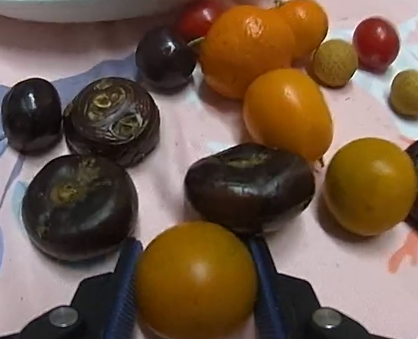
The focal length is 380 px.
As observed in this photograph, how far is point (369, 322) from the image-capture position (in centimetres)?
11.9

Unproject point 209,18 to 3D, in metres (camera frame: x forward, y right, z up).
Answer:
(0.177, 0.001, 0.075)

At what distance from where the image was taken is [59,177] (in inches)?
4.86

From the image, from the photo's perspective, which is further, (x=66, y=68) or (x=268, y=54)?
(x=66, y=68)

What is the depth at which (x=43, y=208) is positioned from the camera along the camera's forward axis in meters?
0.117

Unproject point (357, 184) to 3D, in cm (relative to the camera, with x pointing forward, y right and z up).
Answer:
(12.4, 5.1, -0.5)

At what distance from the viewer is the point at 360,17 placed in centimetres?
23.3

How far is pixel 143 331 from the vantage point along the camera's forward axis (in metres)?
0.114

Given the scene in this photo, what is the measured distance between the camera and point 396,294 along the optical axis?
4.92 inches

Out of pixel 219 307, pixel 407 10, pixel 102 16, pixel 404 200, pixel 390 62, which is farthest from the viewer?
pixel 407 10

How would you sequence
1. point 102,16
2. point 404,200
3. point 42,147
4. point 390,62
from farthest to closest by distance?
point 390,62, point 102,16, point 42,147, point 404,200

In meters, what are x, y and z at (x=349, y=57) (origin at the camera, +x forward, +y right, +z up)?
(0.179, 0.073, 0.057)

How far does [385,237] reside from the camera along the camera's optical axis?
0.457 ft

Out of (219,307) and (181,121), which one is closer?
(219,307)

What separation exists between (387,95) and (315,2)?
6.4 centimetres

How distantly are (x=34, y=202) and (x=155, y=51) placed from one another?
0.288ft

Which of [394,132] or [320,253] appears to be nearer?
[320,253]

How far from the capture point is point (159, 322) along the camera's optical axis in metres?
0.096

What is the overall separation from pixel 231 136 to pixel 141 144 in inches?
1.63

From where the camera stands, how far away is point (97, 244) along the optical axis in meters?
0.115

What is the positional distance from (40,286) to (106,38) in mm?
139

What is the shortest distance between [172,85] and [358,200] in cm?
9.8

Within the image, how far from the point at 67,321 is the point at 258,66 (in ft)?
0.396
